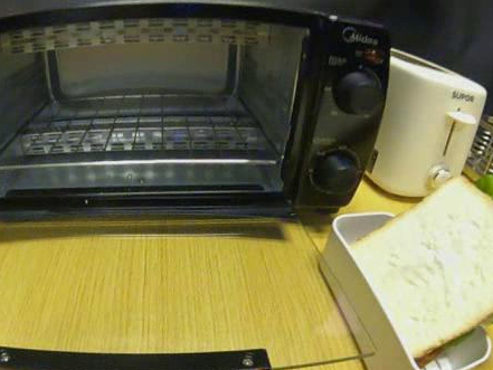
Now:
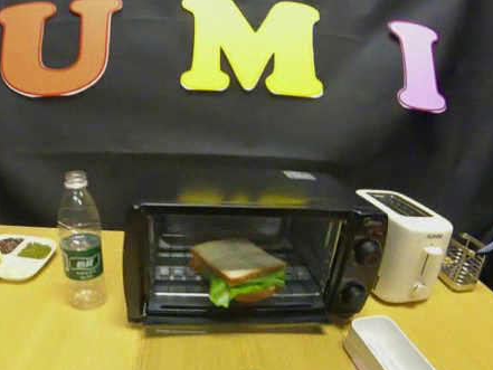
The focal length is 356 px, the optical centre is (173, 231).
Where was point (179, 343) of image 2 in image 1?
[36, 251]
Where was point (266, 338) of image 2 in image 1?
[183, 242]
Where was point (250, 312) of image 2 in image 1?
[159, 199]
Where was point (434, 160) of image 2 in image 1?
[437, 36]
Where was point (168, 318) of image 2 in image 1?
[20, 210]
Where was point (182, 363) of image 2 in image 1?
[31, 286]
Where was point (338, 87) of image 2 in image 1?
out of view
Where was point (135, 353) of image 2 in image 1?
out of view
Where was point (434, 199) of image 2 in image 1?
hidden
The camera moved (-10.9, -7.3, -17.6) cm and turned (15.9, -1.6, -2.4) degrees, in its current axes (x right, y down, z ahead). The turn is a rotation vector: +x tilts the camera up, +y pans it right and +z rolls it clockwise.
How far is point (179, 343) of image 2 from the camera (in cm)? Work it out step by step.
In image 1: (36, 251)
Lens distortion: too large to triangulate
Depth ≈ 43.0 cm
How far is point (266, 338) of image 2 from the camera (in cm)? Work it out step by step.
In image 1: (183, 242)
Lens distortion: too large to triangulate
Depth ≈ 43.6 cm
